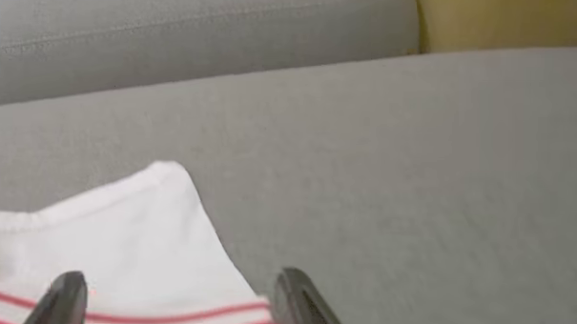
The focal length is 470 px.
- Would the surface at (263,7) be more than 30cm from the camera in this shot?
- Yes.
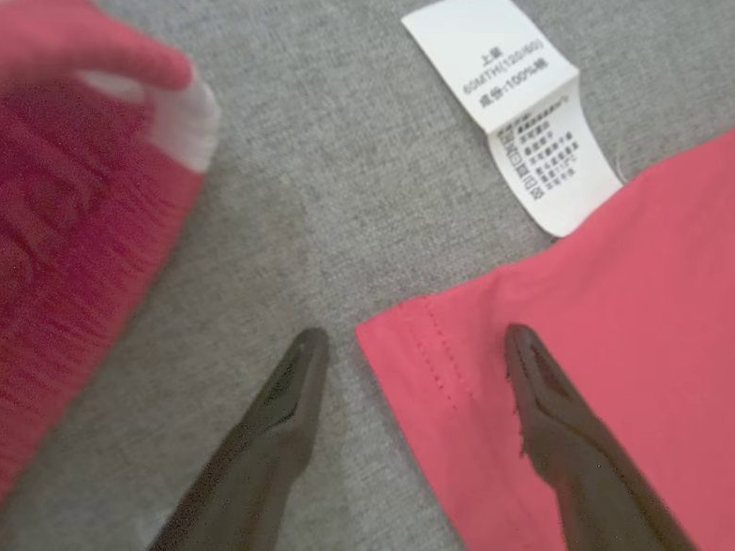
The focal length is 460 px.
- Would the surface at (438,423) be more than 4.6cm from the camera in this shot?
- Yes.
